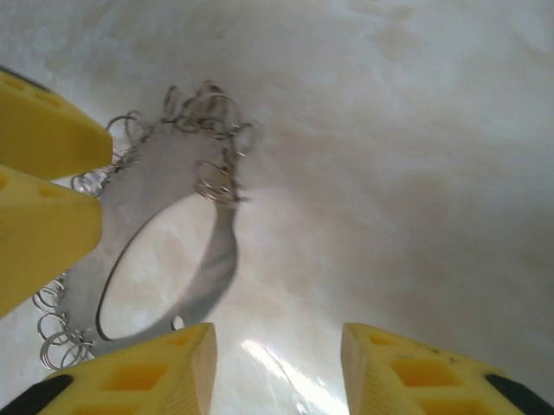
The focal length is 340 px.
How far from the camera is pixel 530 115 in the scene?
0.111 metres

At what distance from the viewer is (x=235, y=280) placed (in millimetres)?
162

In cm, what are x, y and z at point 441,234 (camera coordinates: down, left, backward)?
(0.8, -5.8, -11.9)

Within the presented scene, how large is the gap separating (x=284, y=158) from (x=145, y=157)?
9.9 centimetres

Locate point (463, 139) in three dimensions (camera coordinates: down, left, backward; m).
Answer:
(-0.025, -0.066, -0.120)

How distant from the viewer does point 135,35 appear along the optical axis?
0.774 feet

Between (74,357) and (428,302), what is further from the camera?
(74,357)

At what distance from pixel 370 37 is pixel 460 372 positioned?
132mm

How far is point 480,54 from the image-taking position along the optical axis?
0.397 feet

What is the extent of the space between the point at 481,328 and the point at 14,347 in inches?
12.40

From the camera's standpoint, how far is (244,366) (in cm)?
15.3

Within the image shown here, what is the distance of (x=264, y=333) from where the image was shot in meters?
0.150

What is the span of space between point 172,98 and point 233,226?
9.4 centimetres

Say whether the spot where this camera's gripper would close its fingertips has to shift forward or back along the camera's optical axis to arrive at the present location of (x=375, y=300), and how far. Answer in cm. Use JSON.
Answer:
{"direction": "forward", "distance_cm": 3.4}

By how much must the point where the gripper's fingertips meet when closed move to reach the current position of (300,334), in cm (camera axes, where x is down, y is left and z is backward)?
(1.6, -0.9, -4.8)

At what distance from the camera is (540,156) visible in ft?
0.353

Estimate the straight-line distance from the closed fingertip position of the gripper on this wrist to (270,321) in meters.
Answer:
0.057

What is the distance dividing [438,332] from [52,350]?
248 millimetres

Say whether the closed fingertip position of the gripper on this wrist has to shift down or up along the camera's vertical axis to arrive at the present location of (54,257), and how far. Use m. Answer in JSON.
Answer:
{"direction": "up", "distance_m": 0.024}

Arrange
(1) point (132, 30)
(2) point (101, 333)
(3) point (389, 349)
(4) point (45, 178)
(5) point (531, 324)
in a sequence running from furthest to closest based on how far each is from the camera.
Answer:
(1) point (132, 30) > (2) point (101, 333) > (4) point (45, 178) > (5) point (531, 324) > (3) point (389, 349)

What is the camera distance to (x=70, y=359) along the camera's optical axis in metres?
0.221

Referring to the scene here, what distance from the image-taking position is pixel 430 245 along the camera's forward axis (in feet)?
0.396

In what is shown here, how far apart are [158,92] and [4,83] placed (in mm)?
94

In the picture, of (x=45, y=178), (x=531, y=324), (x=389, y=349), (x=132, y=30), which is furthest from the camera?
(x=132, y=30)

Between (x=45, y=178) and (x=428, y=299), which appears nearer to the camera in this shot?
(x=428, y=299)

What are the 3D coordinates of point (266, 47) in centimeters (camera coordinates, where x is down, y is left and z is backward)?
(-8.4, 0.6, -17.3)

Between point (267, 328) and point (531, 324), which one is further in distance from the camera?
point (267, 328)
